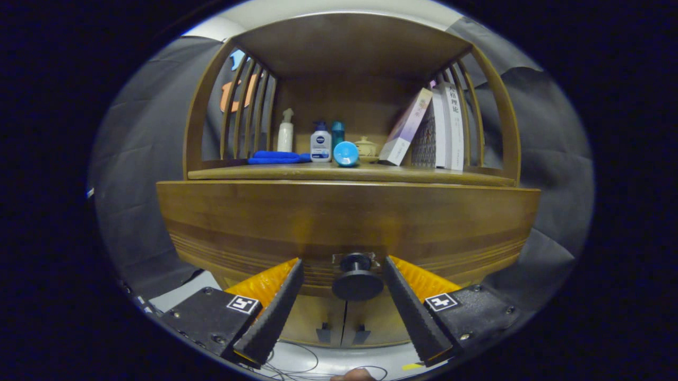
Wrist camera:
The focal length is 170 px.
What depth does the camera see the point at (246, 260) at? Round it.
17 centimeters.
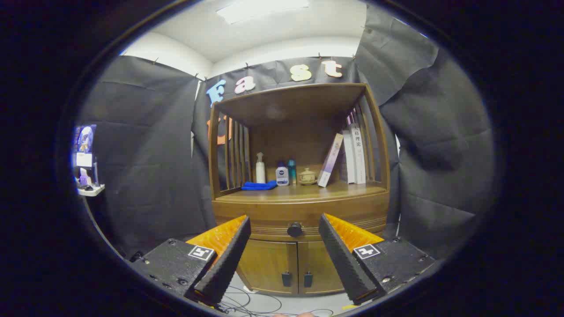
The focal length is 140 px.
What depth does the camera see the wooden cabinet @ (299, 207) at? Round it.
35 centimeters.
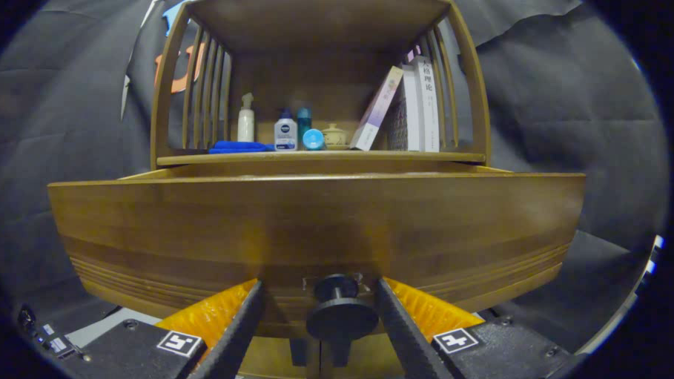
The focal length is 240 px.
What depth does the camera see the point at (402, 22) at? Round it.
41 centimeters.
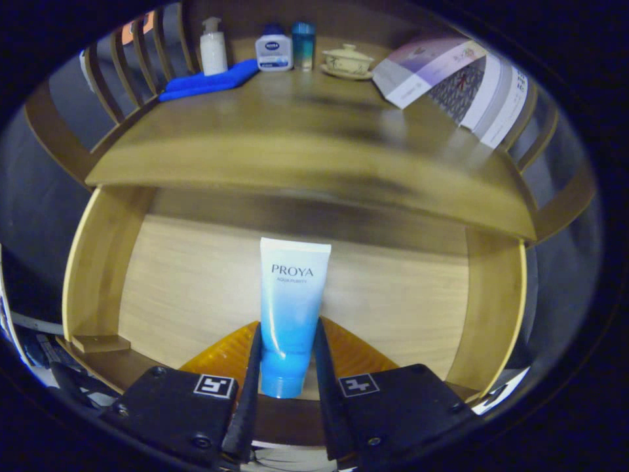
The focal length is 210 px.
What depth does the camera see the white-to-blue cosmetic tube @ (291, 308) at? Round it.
11 centimeters.
